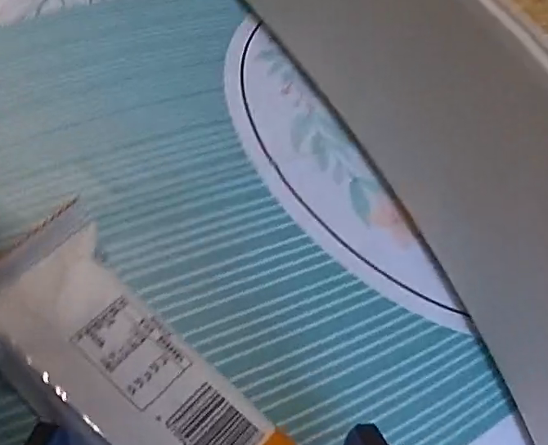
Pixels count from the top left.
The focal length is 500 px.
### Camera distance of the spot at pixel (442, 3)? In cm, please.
Estimated at 12 centimetres.

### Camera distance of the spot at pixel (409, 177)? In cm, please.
Estimated at 17 centimetres.

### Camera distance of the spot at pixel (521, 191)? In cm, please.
Estimated at 12 centimetres.

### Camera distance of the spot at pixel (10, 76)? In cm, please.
Estimated at 19 centimetres.

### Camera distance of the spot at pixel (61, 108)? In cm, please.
Estimated at 18 centimetres.

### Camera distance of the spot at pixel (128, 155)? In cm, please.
Estimated at 17 centimetres.

